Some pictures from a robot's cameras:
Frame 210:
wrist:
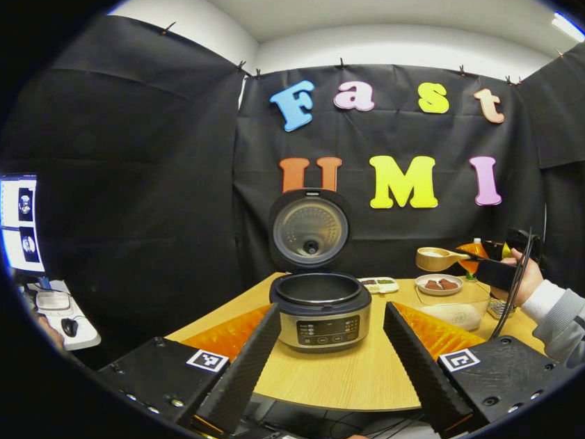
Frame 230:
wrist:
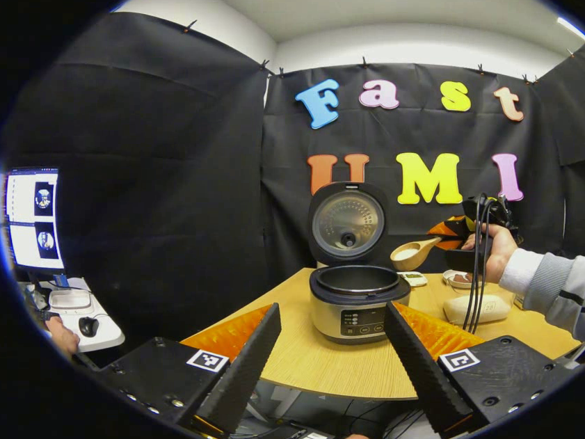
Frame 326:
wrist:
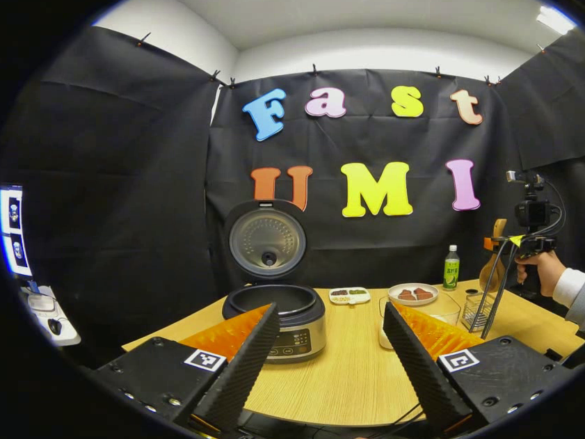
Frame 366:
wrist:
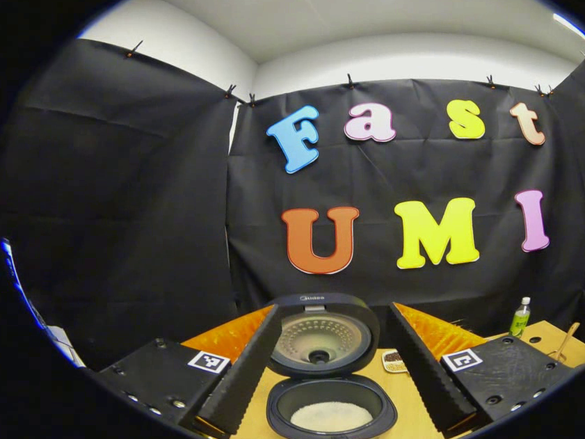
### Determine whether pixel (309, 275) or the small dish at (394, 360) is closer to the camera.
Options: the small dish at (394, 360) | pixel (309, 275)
the small dish at (394, 360)

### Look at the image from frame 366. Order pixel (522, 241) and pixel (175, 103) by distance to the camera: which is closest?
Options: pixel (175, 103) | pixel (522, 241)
pixel (522, 241)

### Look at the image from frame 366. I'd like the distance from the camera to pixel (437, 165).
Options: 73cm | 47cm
73cm

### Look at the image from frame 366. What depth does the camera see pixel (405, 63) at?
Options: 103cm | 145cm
103cm

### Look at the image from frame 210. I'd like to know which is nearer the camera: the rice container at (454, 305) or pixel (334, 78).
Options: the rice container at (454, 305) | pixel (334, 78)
the rice container at (454, 305)

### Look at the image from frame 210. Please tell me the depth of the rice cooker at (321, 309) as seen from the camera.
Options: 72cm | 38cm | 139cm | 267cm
38cm

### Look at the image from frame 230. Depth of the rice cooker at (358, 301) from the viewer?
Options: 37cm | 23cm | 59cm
37cm

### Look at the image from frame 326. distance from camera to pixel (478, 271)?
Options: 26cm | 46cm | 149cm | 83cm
83cm

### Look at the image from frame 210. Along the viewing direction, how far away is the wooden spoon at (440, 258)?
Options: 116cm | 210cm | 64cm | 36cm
36cm

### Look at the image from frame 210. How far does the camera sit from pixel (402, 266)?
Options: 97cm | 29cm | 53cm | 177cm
97cm

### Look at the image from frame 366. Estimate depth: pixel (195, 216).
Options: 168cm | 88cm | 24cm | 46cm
88cm

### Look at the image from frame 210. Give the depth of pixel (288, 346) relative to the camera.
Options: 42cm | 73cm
42cm

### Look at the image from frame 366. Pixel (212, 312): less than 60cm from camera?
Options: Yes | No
No

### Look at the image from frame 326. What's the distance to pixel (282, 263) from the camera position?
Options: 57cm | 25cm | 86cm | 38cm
57cm

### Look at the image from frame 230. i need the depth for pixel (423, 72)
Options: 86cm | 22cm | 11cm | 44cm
86cm

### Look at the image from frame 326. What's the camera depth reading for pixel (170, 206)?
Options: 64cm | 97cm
97cm

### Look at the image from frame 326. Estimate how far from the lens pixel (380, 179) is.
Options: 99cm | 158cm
99cm

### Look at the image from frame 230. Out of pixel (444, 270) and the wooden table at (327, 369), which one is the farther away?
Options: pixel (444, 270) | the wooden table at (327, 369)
pixel (444, 270)

